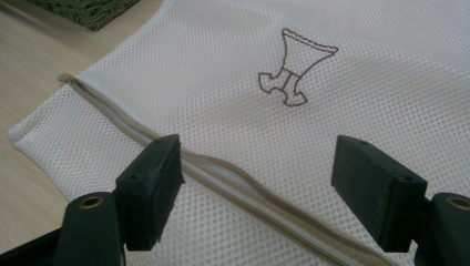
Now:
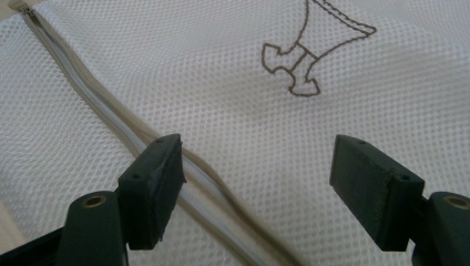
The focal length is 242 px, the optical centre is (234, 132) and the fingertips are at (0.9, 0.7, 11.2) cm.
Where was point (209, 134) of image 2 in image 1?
[231, 146]
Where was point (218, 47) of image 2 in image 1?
[226, 81]
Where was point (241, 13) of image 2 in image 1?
[237, 54]
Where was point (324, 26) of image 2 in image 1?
[300, 52]
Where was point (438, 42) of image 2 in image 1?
[384, 50]
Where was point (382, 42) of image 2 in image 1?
[345, 57]
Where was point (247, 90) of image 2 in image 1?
[253, 108]
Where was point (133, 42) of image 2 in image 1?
[157, 89]
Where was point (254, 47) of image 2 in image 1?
[252, 76]
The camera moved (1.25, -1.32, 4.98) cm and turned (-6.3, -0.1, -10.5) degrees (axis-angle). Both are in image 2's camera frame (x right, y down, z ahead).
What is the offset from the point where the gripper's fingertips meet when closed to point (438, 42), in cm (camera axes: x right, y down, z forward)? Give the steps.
Match in image 1: (384, 50)
Lens distortion: small
With the camera's turn undone = (384, 50) rotated by (6.3, 0.1, 10.5) degrees = (406, 50)
Disparity in x = 406 - 438 = -32 px
Pixels from centre = 406 - 234 = 172 px
Depth = (focal length · move right - pixels from centre · move ahead) / disparity = (242 · 1.25 - 172 · 4.98) / (-32) = (302.5 - 856.56) / (-32) = -554.06 / (-32) = 17.3 cm
Right of the camera = (x - centre x) · depth / focal length = (438 - 234) · 17.3 / 242 = 14.6 cm
Down from the camera = (y - centre y) · depth / focal length = (42 - 132) · 17.3 / 242 = -6.4 cm
Offset = (right, down, depth) - fingertips = (14.6, -6.4, 17.3) - (0.9, 0.7, 11.2) = (13.7, -7.1, 6.1) cm
Between the fingers? no
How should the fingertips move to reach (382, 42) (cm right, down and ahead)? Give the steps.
Match in image 1: (345, 57)
Lens distortion: small, but the shift is too small to rely on once the turn is undone
Estimated depth ≈ 17.5 cm
Right of the camera ≈ 10.9 cm
Down from the camera ≈ -6.6 cm
Offset = (right, down, depth) - fingertips = (10.9, -6.6, 17.5) - (0.9, 0.7, 11.2) = (10.0, -7.3, 6.3) cm
Between the fingers? no
